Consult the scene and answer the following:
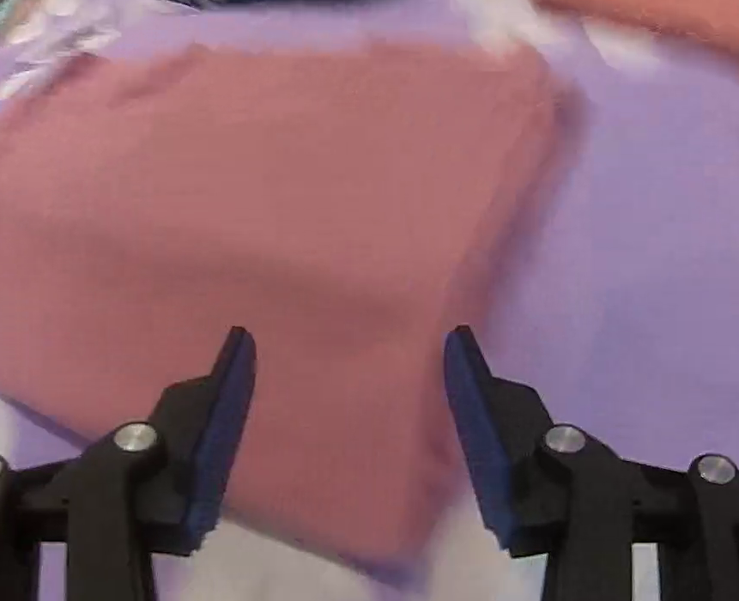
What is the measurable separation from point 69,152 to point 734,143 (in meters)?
0.420

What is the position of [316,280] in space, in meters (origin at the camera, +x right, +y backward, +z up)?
(-0.023, -0.224, 0.008)

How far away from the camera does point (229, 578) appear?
0.525 ft

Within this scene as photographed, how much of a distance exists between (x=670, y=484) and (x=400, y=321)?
0.137 meters

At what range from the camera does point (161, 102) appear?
33.9 centimetres

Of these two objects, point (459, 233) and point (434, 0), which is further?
point (434, 0)

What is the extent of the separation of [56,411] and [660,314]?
254 millimetres

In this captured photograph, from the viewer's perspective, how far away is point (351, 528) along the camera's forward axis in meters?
0.166

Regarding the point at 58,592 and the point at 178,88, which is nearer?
the point at 58,592

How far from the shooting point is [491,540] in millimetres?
155

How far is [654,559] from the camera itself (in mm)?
138

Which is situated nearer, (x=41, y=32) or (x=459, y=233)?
(x=459, y=233)

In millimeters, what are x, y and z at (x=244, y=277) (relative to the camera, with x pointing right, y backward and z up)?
(-56, -232, 9)

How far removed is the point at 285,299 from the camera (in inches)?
8.74

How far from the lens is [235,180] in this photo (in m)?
0.274

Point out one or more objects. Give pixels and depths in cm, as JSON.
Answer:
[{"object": "purple floral bedspread", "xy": [729, 261], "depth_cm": 18.3}]

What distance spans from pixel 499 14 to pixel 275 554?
14.05 inches

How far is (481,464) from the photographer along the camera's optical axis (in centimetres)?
8.9
